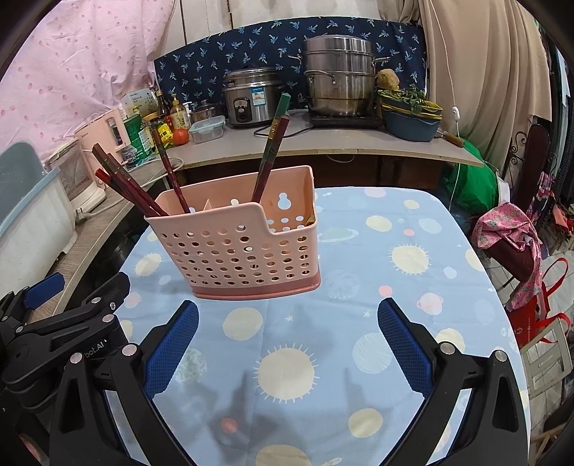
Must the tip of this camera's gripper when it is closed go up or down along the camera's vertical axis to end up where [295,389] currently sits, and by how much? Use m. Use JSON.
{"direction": "down", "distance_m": 0.118}

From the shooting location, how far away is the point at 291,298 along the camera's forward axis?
280 mm

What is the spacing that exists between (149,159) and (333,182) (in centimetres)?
72.0

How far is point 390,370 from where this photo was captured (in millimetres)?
190

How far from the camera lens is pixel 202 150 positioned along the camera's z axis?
2.281 ft

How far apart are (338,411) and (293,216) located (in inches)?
9.07

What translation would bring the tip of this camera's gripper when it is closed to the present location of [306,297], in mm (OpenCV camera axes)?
(21, 36, 149)

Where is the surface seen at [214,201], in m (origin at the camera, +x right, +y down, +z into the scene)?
(-0.090, -0.048, 0.258)

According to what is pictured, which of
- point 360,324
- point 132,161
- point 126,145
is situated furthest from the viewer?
point 132,161

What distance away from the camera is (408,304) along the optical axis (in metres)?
0.24

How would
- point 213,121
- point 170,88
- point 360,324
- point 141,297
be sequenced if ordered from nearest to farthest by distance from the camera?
1. point 360,324
2. point 141,297
3. point 213,121
4. point 170,88

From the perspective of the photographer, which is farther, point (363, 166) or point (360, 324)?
point (363, 166)

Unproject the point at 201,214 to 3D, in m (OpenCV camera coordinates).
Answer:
(-0.080, -0.024, 0.193)

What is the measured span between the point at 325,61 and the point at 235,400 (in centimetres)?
88.1

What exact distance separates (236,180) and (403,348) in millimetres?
226

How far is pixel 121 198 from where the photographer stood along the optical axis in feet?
1.47

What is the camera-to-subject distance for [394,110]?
22.58 inches

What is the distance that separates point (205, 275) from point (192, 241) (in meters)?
0.06

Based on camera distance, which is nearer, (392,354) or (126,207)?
(392,354)

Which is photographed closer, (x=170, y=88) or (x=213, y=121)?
(x=213, y=121)

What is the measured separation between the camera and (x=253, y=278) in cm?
26.2

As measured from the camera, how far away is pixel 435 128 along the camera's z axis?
1.860 feet

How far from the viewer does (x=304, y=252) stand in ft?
0.80

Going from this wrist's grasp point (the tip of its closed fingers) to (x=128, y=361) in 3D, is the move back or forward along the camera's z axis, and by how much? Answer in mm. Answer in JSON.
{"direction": "back", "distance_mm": 74}

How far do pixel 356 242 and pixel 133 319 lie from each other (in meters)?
0.38

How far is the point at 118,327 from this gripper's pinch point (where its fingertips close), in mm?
98

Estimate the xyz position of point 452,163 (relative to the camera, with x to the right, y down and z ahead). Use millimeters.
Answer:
(648, -305, 661)
